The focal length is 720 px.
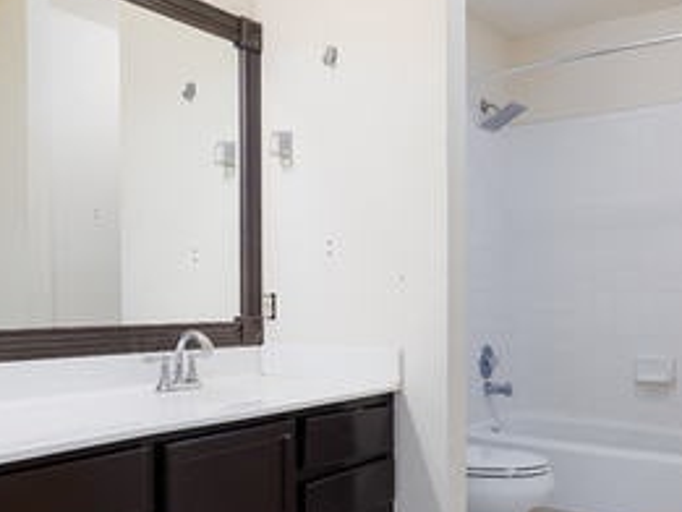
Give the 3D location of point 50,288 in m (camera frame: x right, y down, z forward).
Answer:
(-0.76, 0.09, 1.83)

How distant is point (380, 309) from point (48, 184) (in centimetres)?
100

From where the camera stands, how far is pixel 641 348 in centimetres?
351

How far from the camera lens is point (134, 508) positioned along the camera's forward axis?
1353mm

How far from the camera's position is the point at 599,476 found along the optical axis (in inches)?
122

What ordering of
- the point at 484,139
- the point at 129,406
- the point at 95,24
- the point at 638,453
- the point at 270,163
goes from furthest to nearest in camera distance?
1. the point at 484,139
2. the point at 638,453
3. the point at 270,163
4. the point at 95,24
5. the point at 129,406

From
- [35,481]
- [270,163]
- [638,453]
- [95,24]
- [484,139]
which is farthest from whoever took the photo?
[484,139]

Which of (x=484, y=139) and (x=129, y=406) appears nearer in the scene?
(x=129, y=406)

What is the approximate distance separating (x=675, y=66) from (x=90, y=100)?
2823 millimetres

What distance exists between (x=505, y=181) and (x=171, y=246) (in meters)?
2.27

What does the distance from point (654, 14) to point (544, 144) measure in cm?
78

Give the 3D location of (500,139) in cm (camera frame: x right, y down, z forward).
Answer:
(84, -60, 392)

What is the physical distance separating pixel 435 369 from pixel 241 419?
0.68 meters

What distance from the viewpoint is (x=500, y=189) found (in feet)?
12.8

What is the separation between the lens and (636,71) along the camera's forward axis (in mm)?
3690

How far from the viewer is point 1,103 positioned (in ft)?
5.76

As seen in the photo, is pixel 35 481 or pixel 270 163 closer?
pixel 35 481

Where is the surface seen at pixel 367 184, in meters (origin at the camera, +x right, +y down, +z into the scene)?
(0.07, -0.21, 2.21)

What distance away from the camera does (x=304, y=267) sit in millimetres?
2318

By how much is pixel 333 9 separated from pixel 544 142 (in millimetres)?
1939

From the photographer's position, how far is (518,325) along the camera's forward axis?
12.8 ft

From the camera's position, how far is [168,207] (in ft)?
7.24

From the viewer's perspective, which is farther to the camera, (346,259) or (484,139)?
(484,139)
